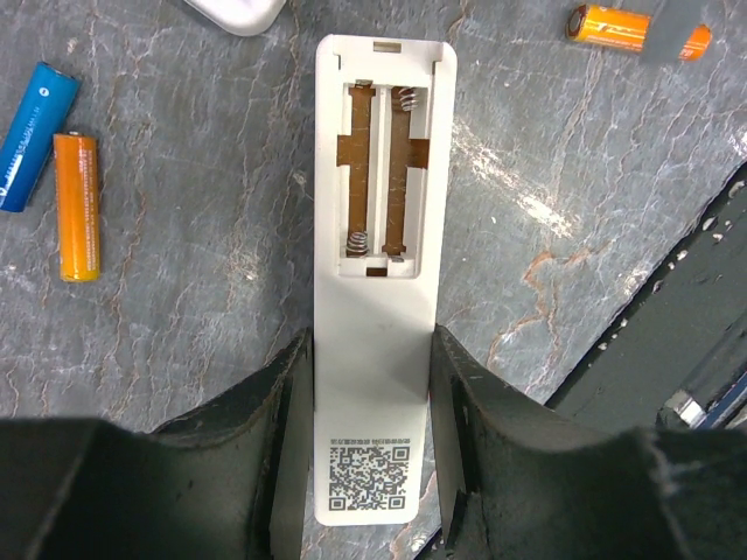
How long is the white remote control at its longest point? Round it. 15 cm
How much is the width of the white remote control? Round it. 3 cm
The orange battery at (x=76, y=208) length? Round it. 4 cm
distance camera the blue battery at (x=35, y=134)
Round it. 13 cm
